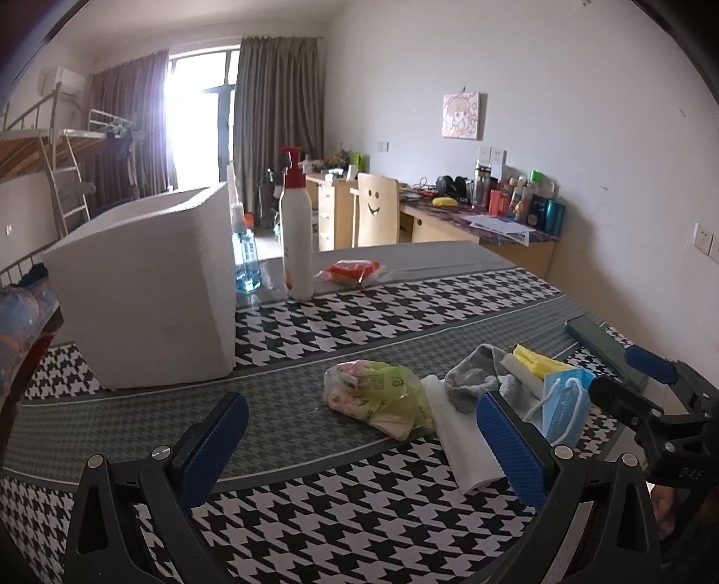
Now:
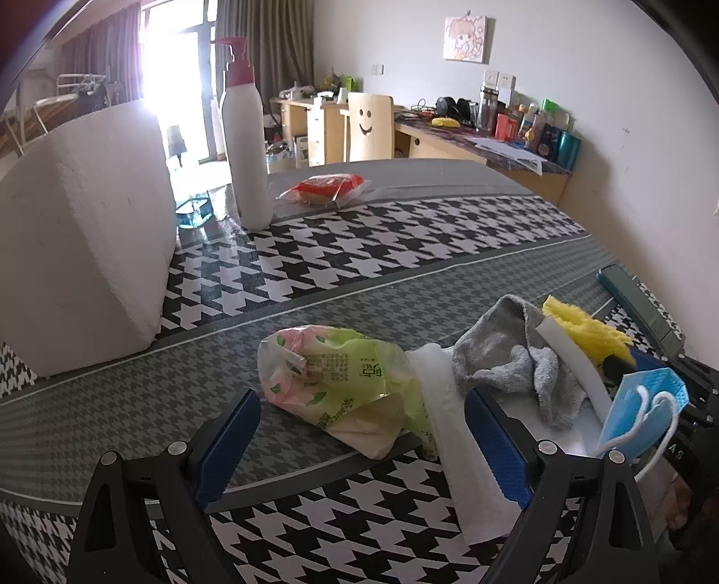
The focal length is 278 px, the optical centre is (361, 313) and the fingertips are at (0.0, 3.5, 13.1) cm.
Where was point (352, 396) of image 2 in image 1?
[386, 397]
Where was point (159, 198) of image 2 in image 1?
[231, 265]
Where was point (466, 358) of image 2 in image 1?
[453, 381]
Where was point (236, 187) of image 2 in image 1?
[289, 266]
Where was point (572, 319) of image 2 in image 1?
[533, 358]
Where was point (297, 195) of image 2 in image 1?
[330, 275]
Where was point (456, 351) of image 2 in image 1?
[447, 377]
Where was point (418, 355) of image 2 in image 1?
[423, 381]
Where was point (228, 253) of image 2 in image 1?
[282, 316]
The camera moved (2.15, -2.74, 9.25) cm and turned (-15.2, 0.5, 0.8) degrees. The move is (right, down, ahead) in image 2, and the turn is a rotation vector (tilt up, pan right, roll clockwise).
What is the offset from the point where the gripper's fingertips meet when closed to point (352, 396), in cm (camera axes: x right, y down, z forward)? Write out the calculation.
In image 1: (386, 397)
Lens distortion: small
Without the rotation = (386, 397) rotated by (15.2, -0.5, -0.8) degrees = (383, 320)
Disparity in y = 320 - 396 = -76 px
Pixels from centre = 320 - 313 = 7 px
Depth = (focal length · move down - pixels from centre · move ahead) / disparity = (278 · (-2.74) - 7 · 9.25) / (-76) = (-761.72 - 64.75) / (-76) = -826.47 / (-76) = 10.9 cm
Right of the camera ≈ -0.4 cm
Down from the camera ≈ 3.4 cm
Offset = (right, down, depth) - fingertips = (-0.4, 3.4, 10.9) - (0.0, 3.5, 13.1) = (-0.4, -0.1, -2.2) cm
Would closing now pinch that exact spot? yes
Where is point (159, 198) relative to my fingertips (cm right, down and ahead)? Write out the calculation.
In image 1: (231, 265)
Lens distortion: too large to triangulate
Depth by eye ≈ 18.5 cm
Right of the camera ≈ -18.2 cm
Down from the camera ≈ -10.3 cm
Offset = (right, down, depth) - fingertips = (-18.2, -10.3, 18.5) - (0.0, 3.5, 13.1) = (-18.2, -13.8, 5.4) cm
Would closing now pinch that exact spot? no
